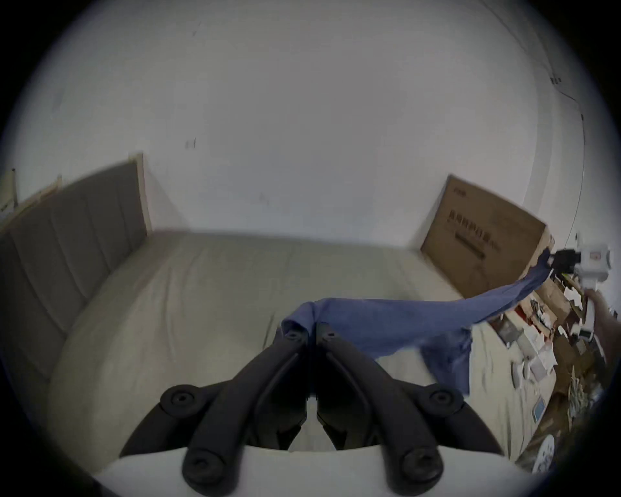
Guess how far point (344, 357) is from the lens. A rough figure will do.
0.07 meters
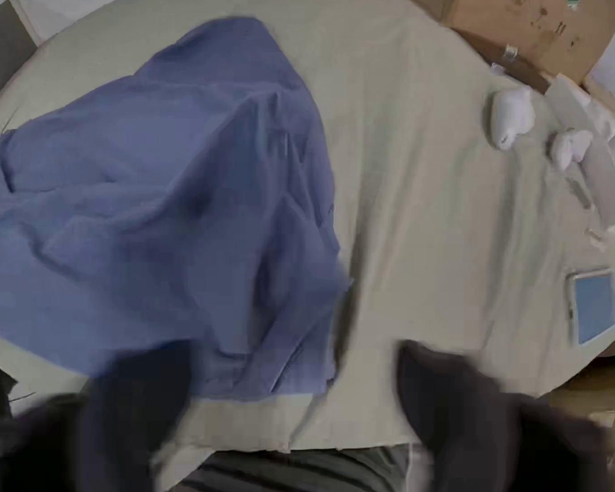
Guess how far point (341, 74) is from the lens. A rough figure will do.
0.24 meters
